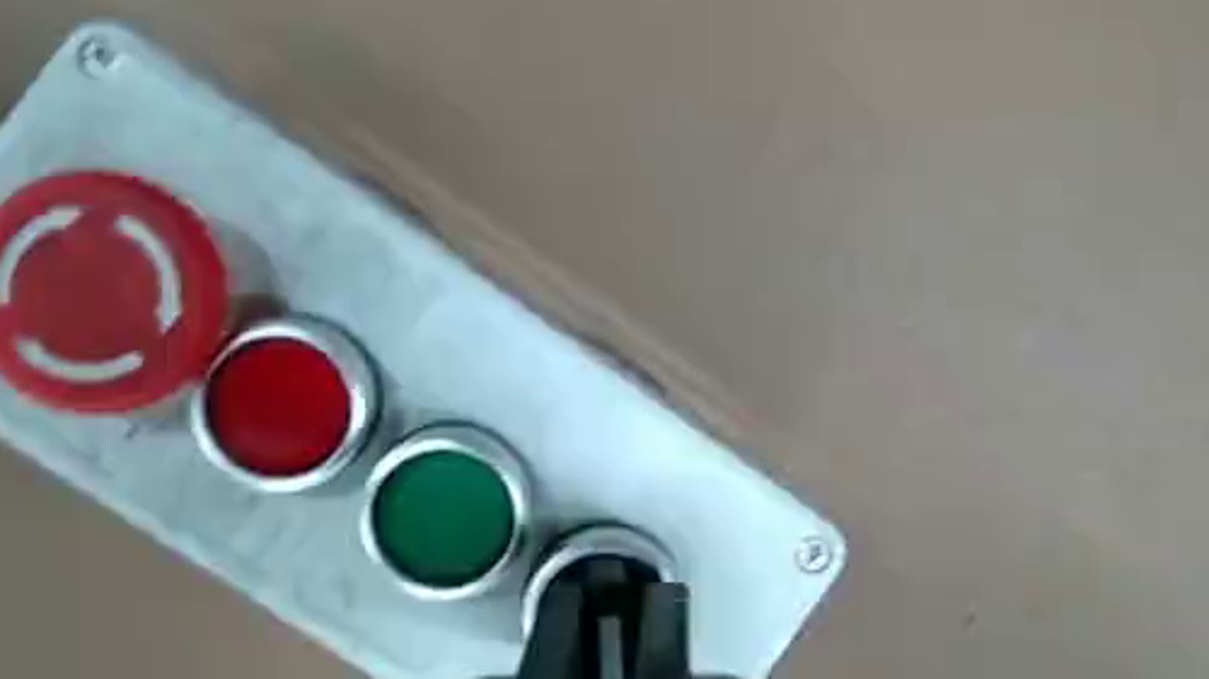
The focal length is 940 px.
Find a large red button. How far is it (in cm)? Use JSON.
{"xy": [97, 279], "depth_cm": 14.4}
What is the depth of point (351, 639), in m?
0.171
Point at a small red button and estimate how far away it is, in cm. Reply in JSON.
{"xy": [279, 402], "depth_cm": 15.5}
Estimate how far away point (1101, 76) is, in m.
0.240
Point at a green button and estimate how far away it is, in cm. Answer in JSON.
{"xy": [446, 520], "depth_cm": 15.9}
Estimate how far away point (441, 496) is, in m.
0.159
